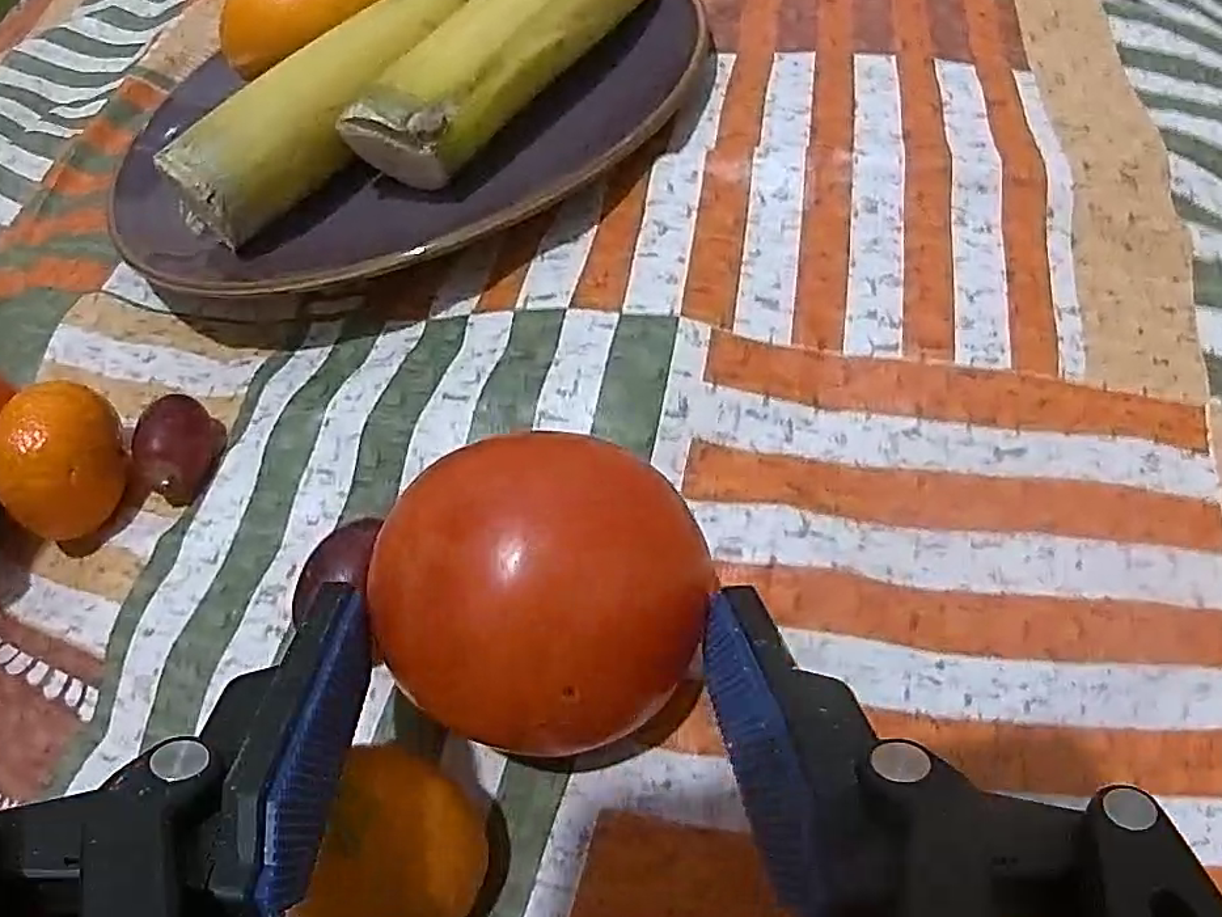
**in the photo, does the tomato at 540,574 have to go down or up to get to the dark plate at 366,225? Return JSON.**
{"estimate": "up"}

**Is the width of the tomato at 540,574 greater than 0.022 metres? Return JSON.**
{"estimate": true}

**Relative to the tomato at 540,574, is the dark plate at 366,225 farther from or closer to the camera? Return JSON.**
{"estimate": "farther"}

